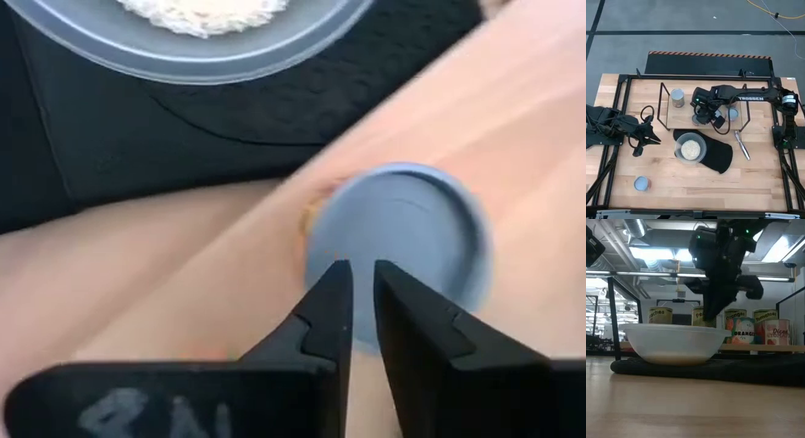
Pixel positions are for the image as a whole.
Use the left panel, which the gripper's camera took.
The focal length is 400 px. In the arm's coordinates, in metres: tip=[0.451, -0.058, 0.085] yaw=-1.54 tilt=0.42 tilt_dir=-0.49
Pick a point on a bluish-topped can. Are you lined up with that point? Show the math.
Bluish-topped can: at (409, 238)
Where the gripper would land: (322, 264)
Error right in the picture ≈ 0.024 m
Error up in the picture ≈ 0.012 m
Picture right, in the arm's axes = (cos(yaw), sin(yaw)) = (cos(-1.54), sin(-1.54)) = (0.031, -1.000)
Picture up, in the arm's axes = (-sin(yaw), cos(yaw)) = (1.000, 0.031)
Move = error right * picture right + error up * picture up = 0.024 * (0.031, -1.000) + 0.012 * (1.000, 0.031) = (0.013, -0.024) m
Target = tip + move = (0.451, -0.058) + (0.013, -0.024) = (0.464, -0.082) m
Length of the move = sqrt(0.013^2 + (-0.024)^2) = 0.027 m
Lined up (within 0.02 m)? 0.027 >= 0.02, so no
